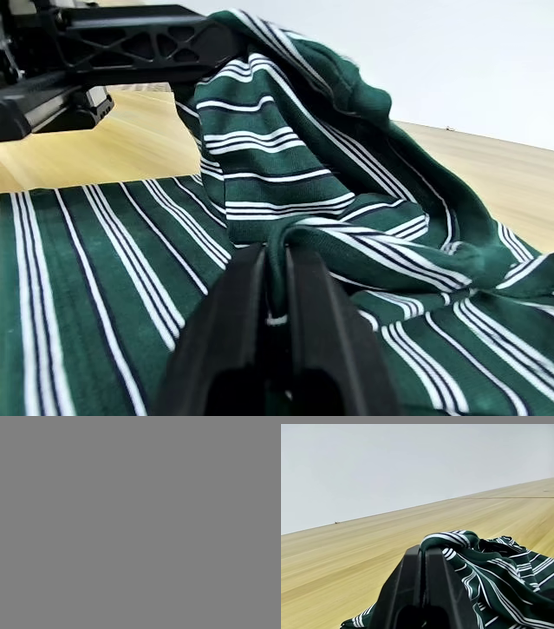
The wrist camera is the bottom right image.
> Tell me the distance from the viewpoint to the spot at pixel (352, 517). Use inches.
Close to 27.0 in.
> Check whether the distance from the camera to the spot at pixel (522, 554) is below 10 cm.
No
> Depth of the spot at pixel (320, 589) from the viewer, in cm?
It's roughly 21.7 cm from the lens.
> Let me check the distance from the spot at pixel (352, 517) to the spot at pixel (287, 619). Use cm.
About 59.0 cm.
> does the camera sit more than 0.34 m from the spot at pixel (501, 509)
Yes
